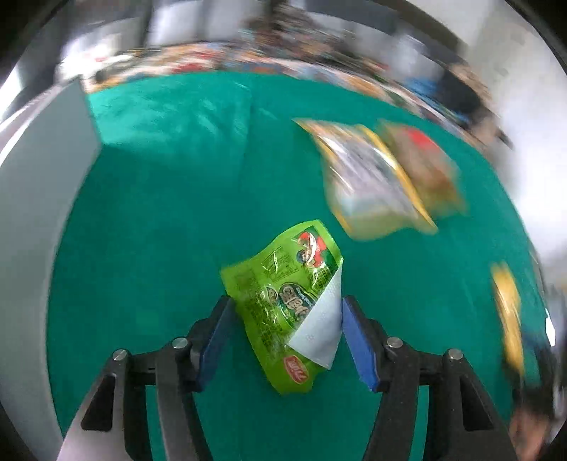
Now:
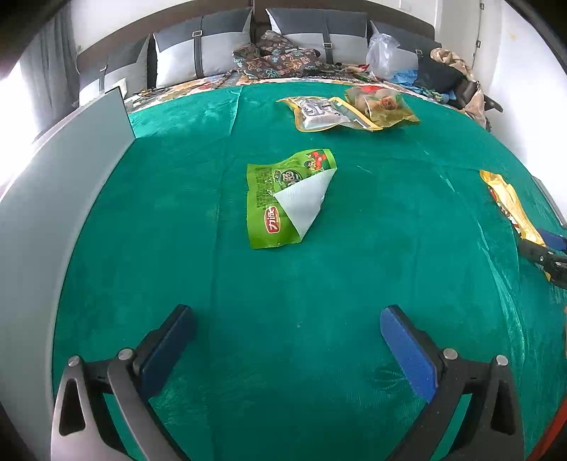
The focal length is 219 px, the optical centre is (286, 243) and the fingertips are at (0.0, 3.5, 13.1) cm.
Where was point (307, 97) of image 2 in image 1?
[339, 130]
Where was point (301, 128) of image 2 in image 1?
[340, 209]
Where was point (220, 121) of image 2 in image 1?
[221, 144]
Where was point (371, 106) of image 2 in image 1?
[423, 178]
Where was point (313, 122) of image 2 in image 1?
[361, 206]
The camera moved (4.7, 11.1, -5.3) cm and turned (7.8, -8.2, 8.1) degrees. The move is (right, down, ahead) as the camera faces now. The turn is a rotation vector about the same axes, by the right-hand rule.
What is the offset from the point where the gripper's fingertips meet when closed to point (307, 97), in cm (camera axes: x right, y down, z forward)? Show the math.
In image 1: (339, 130)
Lens distortion: too large to triangulate
Depth by eye ≈ 25.3 cm
Right of the camera ≈ 2.9 cm
Down from the camera ≈ -20.1 cm
From the fingertips = (right, down, depth) − fingertips = (2.9, -20.1, 25.3) − (0.0, 3.5, 13.1) = (2.9, -23.6, 12.2) cm
Would the fingertips close on that exact spot? no
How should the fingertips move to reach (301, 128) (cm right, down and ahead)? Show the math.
In image 1: (340, 209)
Lens distortion: too large to triangulate
Depth by eye ≈ 21.7 cm
Right of the camera ≈ 1.7 cm
Down from the camera ≈ -12.6 cm
From the fingertips = (right, down, depth) − fingertips = (1.7, -12.6, 21.7) − (0.0, 3.5, 13.1) = (1.7, -16.1, 8.6) cm
Would the fingertips close on that exact spot? no
